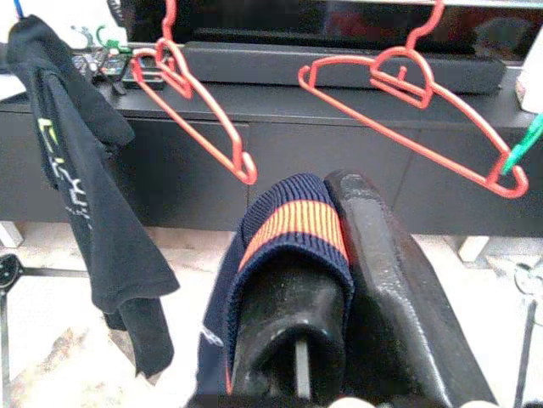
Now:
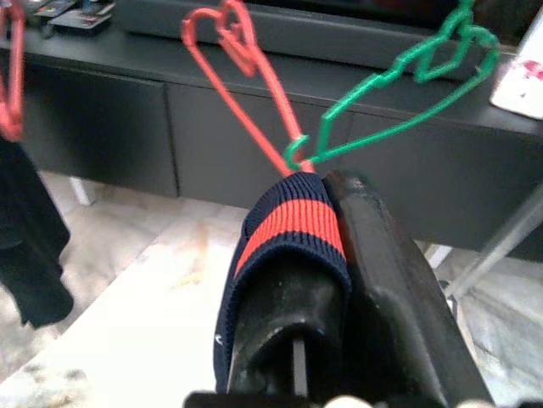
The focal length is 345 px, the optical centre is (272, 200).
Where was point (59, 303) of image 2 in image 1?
[165, 350]
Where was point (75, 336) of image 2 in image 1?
[170, 384]
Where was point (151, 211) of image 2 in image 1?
[200, 249]
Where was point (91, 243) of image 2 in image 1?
hidden
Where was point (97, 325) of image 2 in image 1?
[188, 369]
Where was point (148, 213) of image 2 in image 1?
[198, 252]
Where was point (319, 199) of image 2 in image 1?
on the gripper
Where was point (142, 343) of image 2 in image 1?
hidden
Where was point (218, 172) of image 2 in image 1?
hidden
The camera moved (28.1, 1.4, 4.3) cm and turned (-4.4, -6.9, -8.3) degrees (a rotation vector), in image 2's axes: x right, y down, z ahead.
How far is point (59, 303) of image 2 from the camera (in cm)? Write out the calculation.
Match in image 1: (165, 350)
Lens distortion: small
Without the rotation = (165, 350) rotated by (4.4, 6.9, 8.3) degrees = (194, 302)
Disparity in x = 194 − 59 = 135 px
Pixels from centre = 194 − 272 = -78 px
Depth = (focal length × move right − pixels from centre × move ahead) ÷ disparity = (345 × 28.1 − (-78) × 4.3) ÷ 135 = (9694.5 − (-335.4)) ÷ 135 = 10029.9 ÷ 135 = 74.3 cm
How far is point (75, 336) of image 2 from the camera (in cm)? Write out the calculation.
Match in image 1: (170, 384)
Lens distortion: small
Without the rotation = (170, 384) rotated by (4.4, 6.9, 8.3) degrees = (195, 334)
Disparity in x = 195 − 75 = 120 px
Pixels from centre = 195 − 272 = -77 px
Depth = (focal length × move right − pixels from centre × move ahead) ÷ disparity = (345 × 28.1 − (-77) × 4.3) ÷ 120 = (9694.5 − (-331.1)) ÷ 120 = 10025.6 ÷ 120 = 83.5 cm
